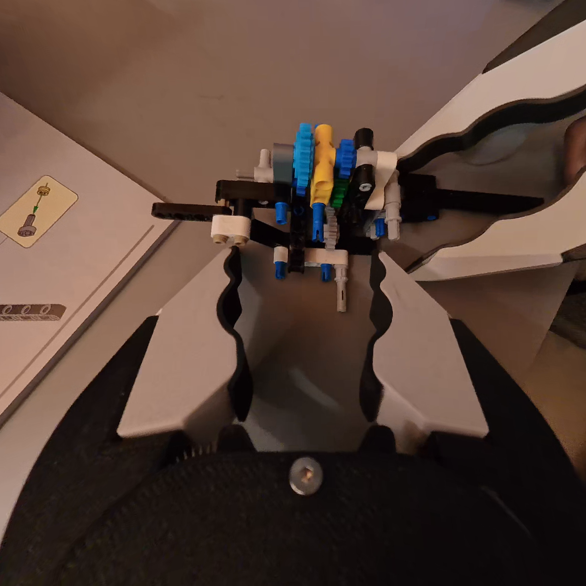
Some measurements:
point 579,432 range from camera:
149 millimetres.
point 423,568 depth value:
41 millimetres.
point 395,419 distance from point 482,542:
27 millimetres.
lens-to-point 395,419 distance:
69 millimetres.
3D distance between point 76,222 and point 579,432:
291 millimetres.
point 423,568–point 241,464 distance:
32 millimetres.
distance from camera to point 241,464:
54 millimetres.
